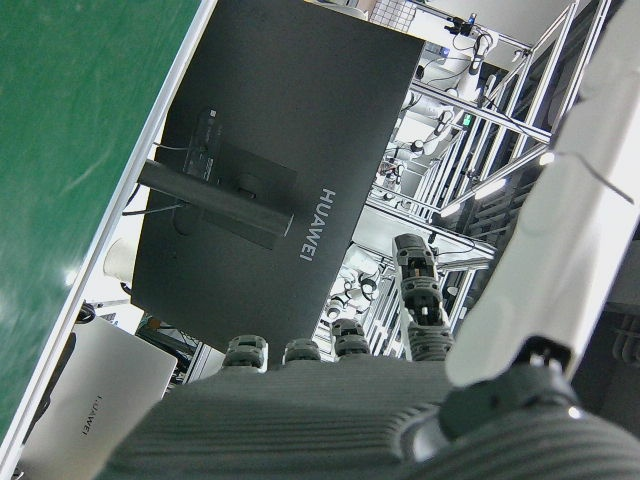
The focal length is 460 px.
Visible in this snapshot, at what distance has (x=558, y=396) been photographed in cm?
6.5

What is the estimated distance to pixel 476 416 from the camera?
0.072 metres

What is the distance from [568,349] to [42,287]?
23.4cm

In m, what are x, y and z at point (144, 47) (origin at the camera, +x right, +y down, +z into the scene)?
(-0.087, -0.096, 0.228)

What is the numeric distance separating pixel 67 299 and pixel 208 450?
212mm

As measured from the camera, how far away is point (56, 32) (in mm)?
166

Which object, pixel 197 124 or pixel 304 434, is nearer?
pixel 304 434

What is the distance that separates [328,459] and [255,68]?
1.973 ft

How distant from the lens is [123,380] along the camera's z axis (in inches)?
31.03

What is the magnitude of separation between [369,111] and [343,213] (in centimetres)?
13.5

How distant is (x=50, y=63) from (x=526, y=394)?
7.34 inches

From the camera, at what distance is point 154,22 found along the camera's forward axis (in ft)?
0.747

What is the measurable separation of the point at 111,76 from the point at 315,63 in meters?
0.417

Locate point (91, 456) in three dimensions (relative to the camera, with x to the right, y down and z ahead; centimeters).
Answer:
(-39.0, 36.2, 78.4)

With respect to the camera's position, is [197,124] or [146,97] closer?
[146,97]

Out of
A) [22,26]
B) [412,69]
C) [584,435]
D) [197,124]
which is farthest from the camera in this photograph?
[197,124]

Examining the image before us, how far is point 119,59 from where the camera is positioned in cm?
21.1

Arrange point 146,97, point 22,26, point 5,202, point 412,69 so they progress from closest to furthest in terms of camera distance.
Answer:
point 22,26 < point 5,202 < point 146,97 < point 412,69

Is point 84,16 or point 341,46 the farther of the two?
point 341,46

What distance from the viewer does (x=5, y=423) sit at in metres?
0.242

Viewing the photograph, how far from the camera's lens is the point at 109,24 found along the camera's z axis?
0.195 metres

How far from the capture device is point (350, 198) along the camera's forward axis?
61.4 cm

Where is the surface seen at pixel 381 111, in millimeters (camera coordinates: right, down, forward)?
(75, -165, 582)
